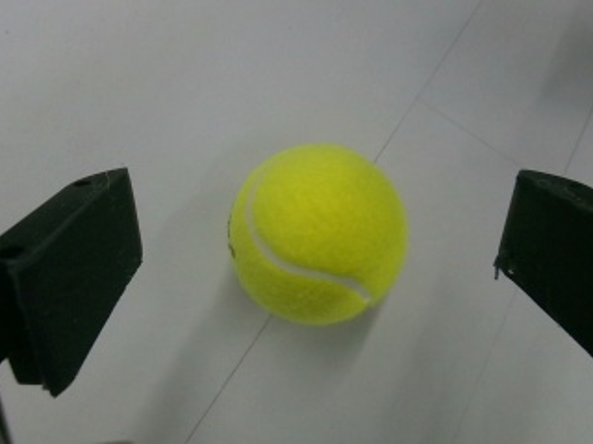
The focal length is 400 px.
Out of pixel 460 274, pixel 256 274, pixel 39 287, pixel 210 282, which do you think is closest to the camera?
pixel 39 287

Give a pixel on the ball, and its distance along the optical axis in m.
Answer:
(317, 232), 0.121 m

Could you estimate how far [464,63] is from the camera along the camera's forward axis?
0.803 ft

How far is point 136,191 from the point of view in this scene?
181mm

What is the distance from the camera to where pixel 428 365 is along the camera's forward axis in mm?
176

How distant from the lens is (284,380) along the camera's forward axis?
6.44 inches

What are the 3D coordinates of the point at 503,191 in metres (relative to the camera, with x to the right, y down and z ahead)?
(0.111, -0.016, 0.216)

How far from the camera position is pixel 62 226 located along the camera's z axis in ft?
0.223

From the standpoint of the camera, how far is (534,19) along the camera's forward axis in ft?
0.888

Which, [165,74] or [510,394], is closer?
[510,394]

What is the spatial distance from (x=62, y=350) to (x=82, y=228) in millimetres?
21

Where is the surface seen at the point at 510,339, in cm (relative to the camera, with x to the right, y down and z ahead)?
(10.0, 5.5, 18.7)

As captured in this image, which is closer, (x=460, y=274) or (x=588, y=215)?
(x=588, y=215)

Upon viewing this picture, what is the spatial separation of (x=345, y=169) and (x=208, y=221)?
77mm

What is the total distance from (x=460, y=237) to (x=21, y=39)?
0.240 metres

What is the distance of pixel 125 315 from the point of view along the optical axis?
0.162 meters

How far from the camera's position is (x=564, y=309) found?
7.6 cm

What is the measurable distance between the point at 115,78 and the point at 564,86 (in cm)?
26.5
